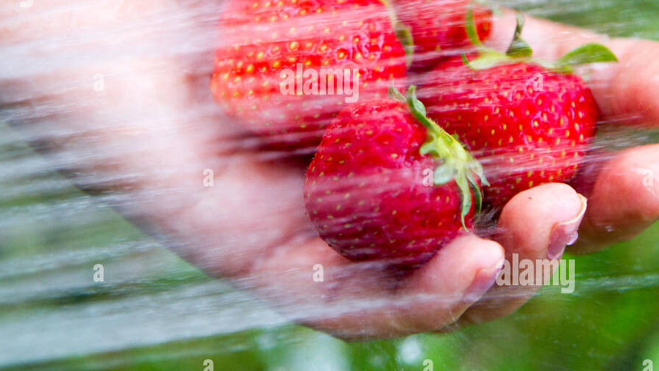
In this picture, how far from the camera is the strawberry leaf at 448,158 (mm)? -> around 227 mm
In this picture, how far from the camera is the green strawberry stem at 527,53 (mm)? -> around 245 mm
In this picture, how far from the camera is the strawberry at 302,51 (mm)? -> around 246 mm
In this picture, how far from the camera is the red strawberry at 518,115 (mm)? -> around 237 mm
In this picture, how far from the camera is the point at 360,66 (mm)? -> around 246 mm
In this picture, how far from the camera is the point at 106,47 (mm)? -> around 264 mm
